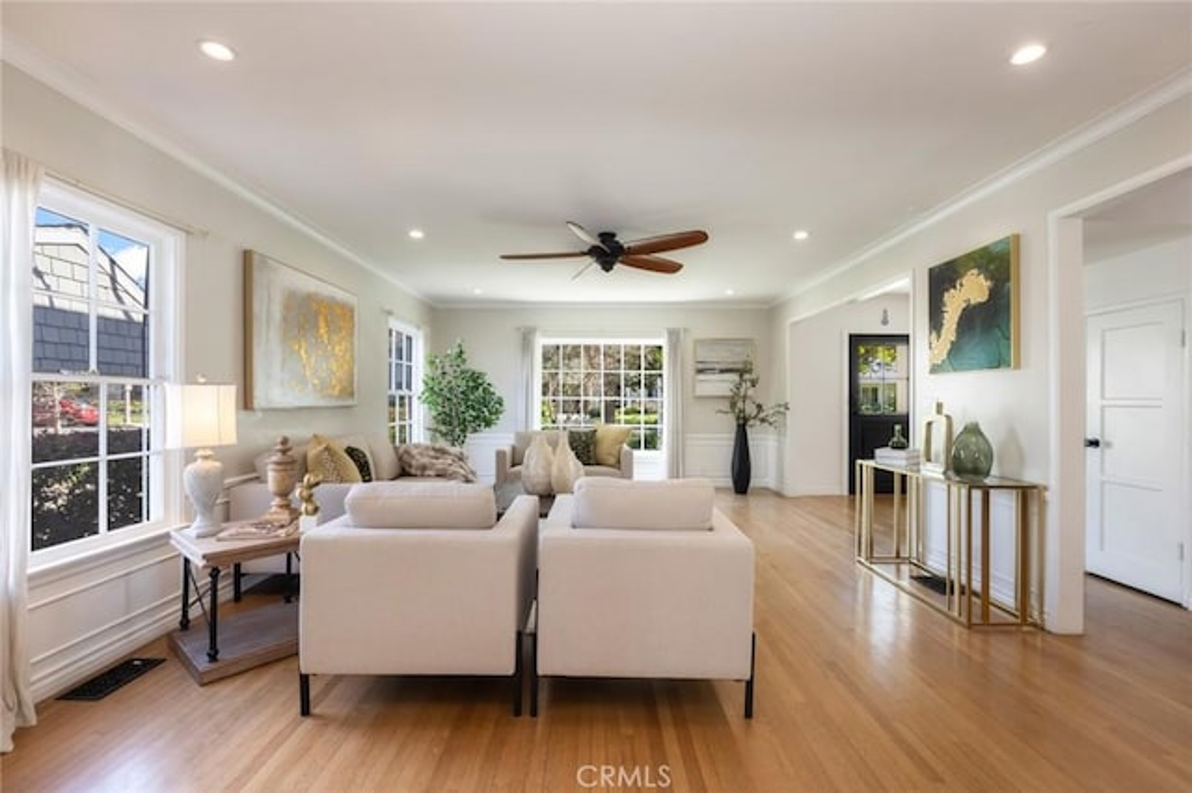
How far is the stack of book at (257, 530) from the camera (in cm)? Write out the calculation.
Edges: (217, 533), (299, 528)
Real span ~ 38.9 cm
Span in pixels = sqrt((299 - 217)**2 + (533 - 528)**2) = 82 px
Focal length ~ 570 px
Distance from the camera = focal length * real span / span in pixels = 570 * 38.9 / 82 = 270.4 cm
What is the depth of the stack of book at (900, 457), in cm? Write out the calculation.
Edges: (874, 455), (920, 458)
Real span ~ 31.2 cm
Span in pixels = sqrt((920 - 874)**2 + (458 - 455)**2) = 46 px
Distance from the camera = focal length * real span / span in pixels = 570 * 31.2 / 46 = 386.6 cm
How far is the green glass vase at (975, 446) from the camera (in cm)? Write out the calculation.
Edges: (972, 421), (972, 478)
Real span ~ 33.5 cm
Span in pixels = 478 - 421 = 57 px
Distance from the camera = focal length * real span / span in pixels = 570 * 33.5 / 57 = 335.0 cm
